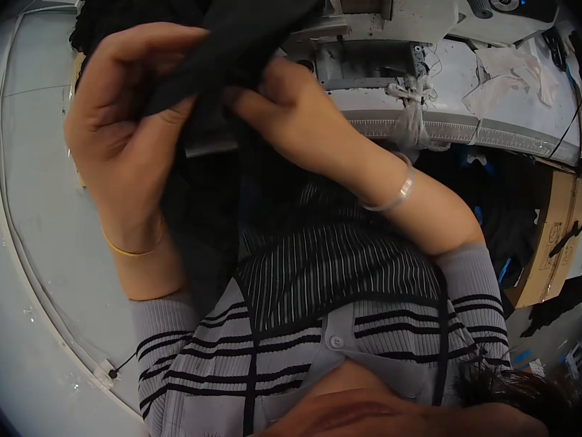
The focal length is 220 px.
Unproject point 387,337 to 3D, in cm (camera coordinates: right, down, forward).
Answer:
(8.0, 9.7, 15.3)

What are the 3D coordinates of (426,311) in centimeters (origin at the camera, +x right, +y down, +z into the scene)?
(12.6, 8.6, 16.8)

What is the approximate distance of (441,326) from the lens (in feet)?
0.494

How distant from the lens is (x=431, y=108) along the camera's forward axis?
0.203 metres

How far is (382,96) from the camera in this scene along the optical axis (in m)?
0.218

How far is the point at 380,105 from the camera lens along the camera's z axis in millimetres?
223

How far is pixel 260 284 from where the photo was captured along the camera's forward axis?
22.7cm

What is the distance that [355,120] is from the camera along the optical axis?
0.801ft

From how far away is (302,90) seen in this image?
140mm

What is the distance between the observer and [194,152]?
1.028 ft

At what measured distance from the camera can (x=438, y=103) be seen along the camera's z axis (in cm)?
19.9
